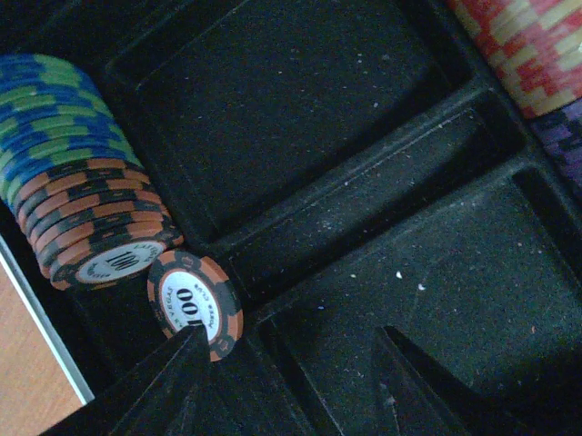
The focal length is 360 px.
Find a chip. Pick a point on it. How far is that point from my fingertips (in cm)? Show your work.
Where the fingertips would meet: pixel (290, 347), depth ~ 9.5 cm
Chip: pixel (191, 291), depth ~ 11.9 cm
Ahead = object depth - fingertip depth = 11.9 - 9.5 = 2.4 cm
Right of the fingertips ~ -3.3 cm
Down from the fingertips ~ -1.1 cm
Total distance = sqrt(ahead**2 + right**2 + down**2) = sqrt(2.4**2 + (-3.3)**2 + (-1.1)**2) = 4.2 cm
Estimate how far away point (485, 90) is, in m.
0.102
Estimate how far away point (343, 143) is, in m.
0.123
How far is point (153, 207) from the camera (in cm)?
11.1
